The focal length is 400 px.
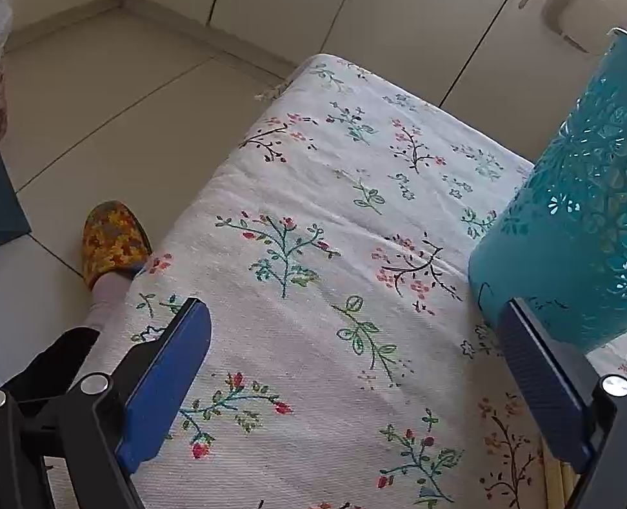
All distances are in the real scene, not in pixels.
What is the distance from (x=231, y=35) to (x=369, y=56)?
1.423 ft

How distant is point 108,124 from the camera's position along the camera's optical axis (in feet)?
2.542

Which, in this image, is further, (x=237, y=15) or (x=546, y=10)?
(x=237, y=15)

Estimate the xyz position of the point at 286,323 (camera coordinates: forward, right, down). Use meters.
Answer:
(0.160, -0.011, 0.028)

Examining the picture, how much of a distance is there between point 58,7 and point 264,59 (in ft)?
2.236

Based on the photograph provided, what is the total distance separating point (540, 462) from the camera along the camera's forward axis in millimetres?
155

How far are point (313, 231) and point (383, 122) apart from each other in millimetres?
140

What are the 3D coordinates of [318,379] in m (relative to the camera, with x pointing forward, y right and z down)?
(0.150, 0.001, 0.049)

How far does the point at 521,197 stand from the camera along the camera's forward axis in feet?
0.619

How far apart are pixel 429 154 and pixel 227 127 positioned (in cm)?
72.9

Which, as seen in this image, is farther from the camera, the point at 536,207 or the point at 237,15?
the point at 237,15

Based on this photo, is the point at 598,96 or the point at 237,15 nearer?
the point at 598,96

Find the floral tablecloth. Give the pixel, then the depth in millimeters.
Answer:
[329,292], 178 millimeters

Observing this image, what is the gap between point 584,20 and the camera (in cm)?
62.2

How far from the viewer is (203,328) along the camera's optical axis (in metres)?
0.115

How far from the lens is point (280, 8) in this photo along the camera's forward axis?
950mm

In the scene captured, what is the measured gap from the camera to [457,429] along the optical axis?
0.511 feet

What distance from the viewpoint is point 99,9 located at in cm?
98.2
